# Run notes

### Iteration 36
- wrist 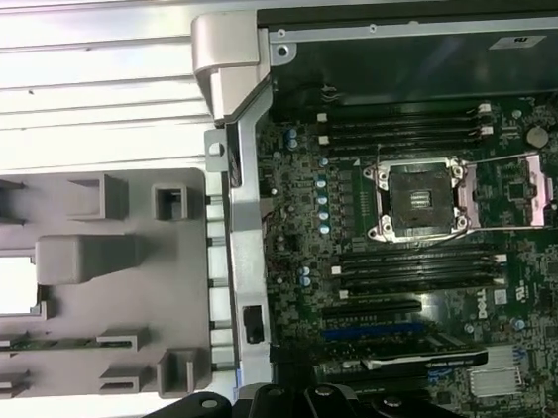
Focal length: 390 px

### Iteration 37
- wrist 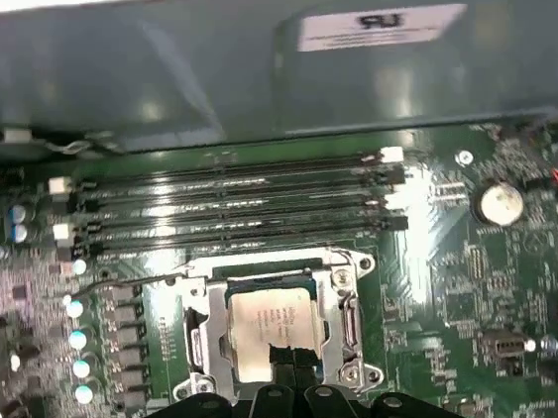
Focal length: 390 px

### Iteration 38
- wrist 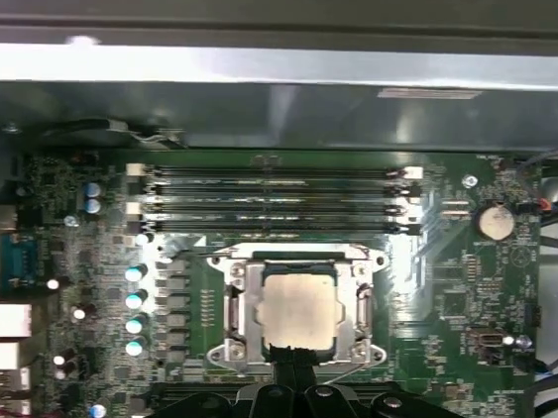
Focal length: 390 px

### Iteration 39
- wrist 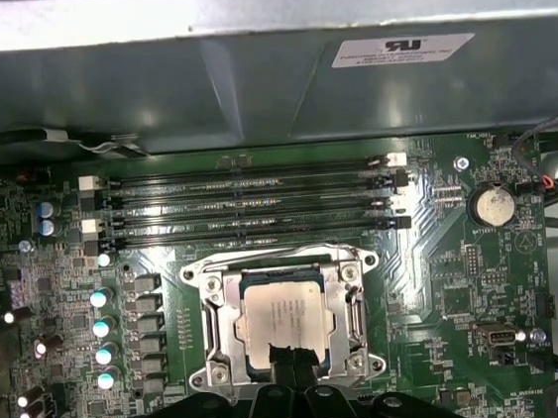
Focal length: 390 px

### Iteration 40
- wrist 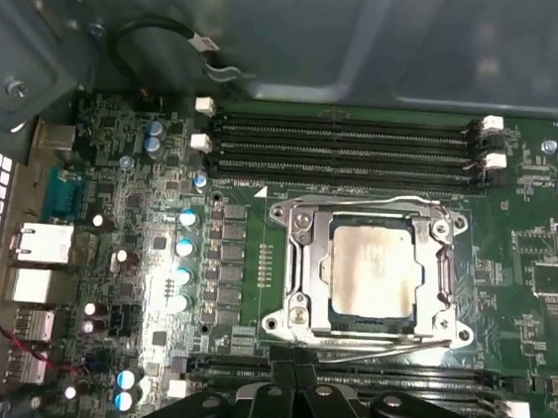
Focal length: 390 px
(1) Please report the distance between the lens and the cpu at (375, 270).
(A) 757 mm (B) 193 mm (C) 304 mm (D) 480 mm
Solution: B
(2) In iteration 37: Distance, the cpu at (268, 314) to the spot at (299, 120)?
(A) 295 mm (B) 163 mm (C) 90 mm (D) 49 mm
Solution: C
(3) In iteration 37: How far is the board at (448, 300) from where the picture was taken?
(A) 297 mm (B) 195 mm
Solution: B
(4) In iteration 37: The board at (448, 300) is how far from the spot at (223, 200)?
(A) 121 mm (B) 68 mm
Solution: A
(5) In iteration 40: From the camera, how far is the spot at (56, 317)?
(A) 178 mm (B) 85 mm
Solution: A
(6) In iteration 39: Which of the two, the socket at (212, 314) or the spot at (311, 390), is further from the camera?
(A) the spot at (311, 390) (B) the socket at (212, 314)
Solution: B
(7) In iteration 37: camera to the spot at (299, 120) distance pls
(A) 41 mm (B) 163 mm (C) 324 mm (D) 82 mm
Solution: B
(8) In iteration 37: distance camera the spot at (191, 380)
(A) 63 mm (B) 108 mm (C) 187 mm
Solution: C
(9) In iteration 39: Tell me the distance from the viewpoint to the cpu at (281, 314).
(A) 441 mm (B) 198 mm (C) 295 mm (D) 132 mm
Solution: B
